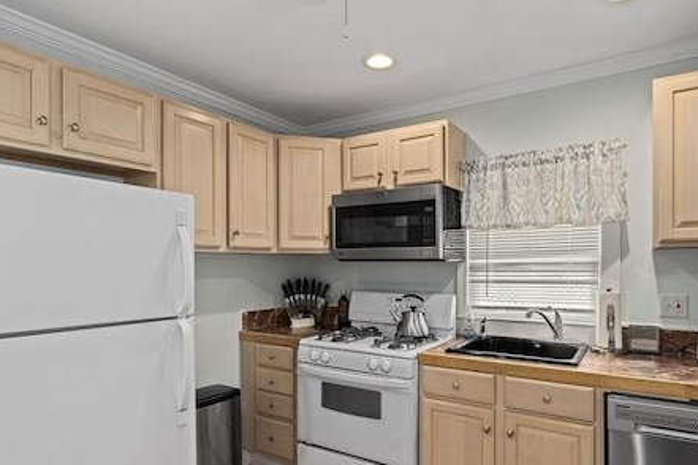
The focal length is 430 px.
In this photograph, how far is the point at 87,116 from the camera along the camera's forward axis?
2.21 m

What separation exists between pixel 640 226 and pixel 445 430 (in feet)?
5.03

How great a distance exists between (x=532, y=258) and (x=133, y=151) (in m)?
2.32

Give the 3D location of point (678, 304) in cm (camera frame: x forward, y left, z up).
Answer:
(209, -173, -38)

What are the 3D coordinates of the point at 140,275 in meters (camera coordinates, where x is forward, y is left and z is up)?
(1.69, 0.77, -0.17)

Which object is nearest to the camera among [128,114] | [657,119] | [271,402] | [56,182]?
[56,182]

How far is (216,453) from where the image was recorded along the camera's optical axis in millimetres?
2498

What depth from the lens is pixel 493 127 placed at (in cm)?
276

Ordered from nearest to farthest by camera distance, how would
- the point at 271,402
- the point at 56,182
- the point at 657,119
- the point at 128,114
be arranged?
1. the point at 56,182
2. the point at 657,119
3. the point at 128,114
4. the point at 271,402

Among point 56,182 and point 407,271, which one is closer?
point 56,182

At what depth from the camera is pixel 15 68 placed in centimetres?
199

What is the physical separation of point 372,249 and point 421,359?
83 cm

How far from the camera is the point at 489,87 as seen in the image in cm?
274

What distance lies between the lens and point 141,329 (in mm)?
1680

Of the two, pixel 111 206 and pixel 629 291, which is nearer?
pixel 111 206

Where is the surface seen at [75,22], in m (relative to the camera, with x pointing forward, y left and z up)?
(2.24, 1.27, 0.98)

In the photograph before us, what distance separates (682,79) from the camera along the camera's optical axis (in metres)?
1.91

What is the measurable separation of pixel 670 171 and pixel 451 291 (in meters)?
1.41

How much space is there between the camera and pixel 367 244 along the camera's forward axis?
284 centimetres

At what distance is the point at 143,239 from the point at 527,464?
1.95m

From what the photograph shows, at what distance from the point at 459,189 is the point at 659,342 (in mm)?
1413

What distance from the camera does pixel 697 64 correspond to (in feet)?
6.97

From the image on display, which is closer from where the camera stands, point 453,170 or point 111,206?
point 111,206
